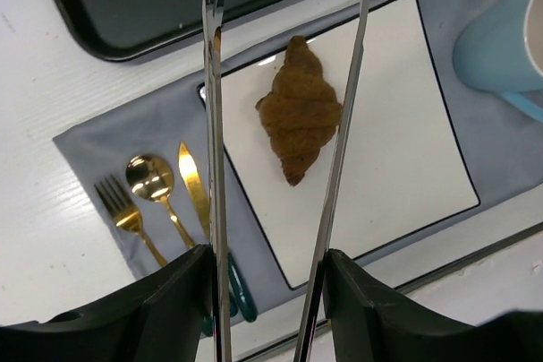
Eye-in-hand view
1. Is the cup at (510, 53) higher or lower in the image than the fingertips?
Higher.
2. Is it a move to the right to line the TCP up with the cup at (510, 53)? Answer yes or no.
Yes.
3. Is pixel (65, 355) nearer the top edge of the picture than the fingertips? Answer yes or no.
No.
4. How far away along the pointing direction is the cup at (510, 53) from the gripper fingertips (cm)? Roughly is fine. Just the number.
18
